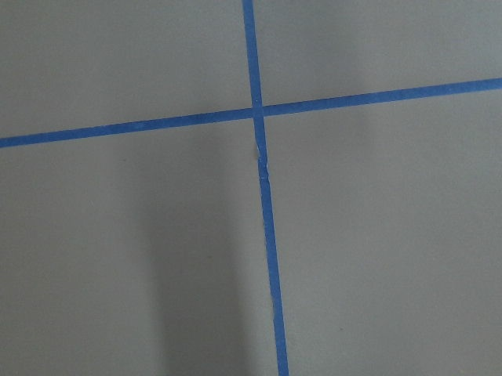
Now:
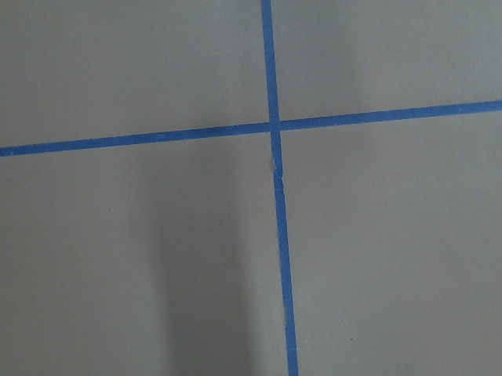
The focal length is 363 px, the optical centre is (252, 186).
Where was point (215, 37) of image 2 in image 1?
[193, 20]
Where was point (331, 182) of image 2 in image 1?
[317, 169]
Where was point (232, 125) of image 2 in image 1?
[214, 112]
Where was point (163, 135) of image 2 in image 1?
[142, 123]
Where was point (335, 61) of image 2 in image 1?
[319, 42]
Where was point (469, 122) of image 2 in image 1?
[460, 103]
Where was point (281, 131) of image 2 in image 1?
[265, 117]
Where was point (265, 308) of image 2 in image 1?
[252, 300]
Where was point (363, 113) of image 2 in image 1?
[349, 95]
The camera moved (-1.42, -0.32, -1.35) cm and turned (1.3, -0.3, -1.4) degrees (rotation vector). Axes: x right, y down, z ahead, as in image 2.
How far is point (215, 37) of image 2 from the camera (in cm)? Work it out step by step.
In image 1: (193, 20)
Lens distortion: small
With the camera's turn undone = (193, 20) rotated by (-1.3, 0.3, 1.4) degrees = (199, 29)
Parallax in x = 199 - 215 = -16 px
Pixels from centre = 199 - 252 = -53 px
Depth = (focal length * move right - pixels from centre * move ahead) / parallax = (363 * (-1.42) - (-53) * (-1.35)) / (-16) = (-515.46 - 71.55) / (-16) = -587.01 / (-16) = 36.7 cm
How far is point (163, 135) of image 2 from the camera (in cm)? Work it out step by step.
In image 1: (142, 123)
Lens distortion: small
With the camera's turn undone = (142, 123) rotated by (-1.3, 0.3, 1.4) degrees = (146, 129)
Parallax in x = 146 - 163 = -17 px
Pixels from centre = 146 - 252 = -106 px
Depth = (focal length * move right - pixels from centre * move ahead) / parallax = (363 * (-1.42) - (-106) * (-1.35)) / (-17) = (-515.46 - 143.1) / (-17) = -658.56 / (-17) = 38.7 cm
